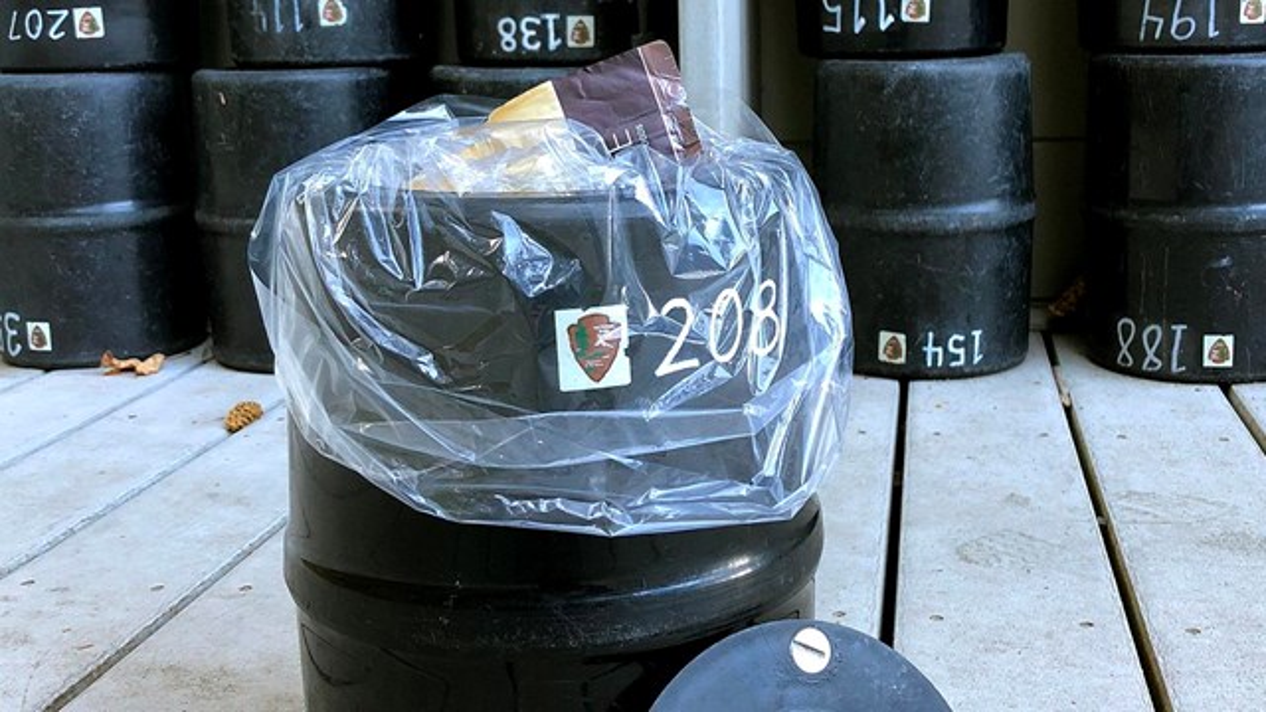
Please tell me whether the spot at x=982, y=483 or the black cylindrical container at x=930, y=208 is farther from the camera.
the black cylindrical container at x=930, y=208
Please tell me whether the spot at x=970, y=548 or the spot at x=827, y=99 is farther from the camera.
the spot at x=827, y=99
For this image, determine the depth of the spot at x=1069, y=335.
7.8 feet
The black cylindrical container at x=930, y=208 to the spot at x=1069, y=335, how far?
1.0 feet
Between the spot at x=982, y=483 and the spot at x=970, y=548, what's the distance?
0.5 feet
